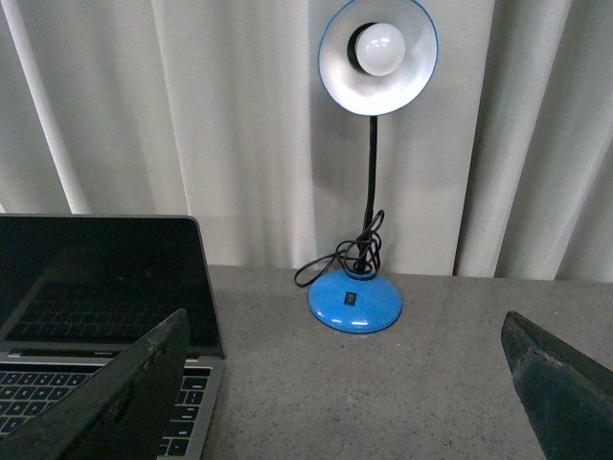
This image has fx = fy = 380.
Query: Does the laptop at (97, 317) lie on the left-hand or right-hand side of the gripper?
Result: The side of the gripper that the laptop at (97, 317) is on is the left.
Query: Which direction and how far sideways to align the fingertips with the blue desk lamp at (356, 302)? Measure in centimetres.
Result: The arm's lateral step to align the jaws with the blue desk lamp at (356, 302) is 6.0 centimetres right.
Query: Along the direction of approach, how far does the blue desk lamp at (356, 302) lie ahead of the tips? Measure in centimetres.
Result: Measured along the approach axis, the fingertips are short of the blue desk lamp at (356, 302) by 33.6 centimetres.
Query: What is the distance between the camera and the laptop at (97, 317)? Measure in centimetres.
Result: From the viewpoint of this photo, the laptop at (97, 317) is 42.3 centimetres away.
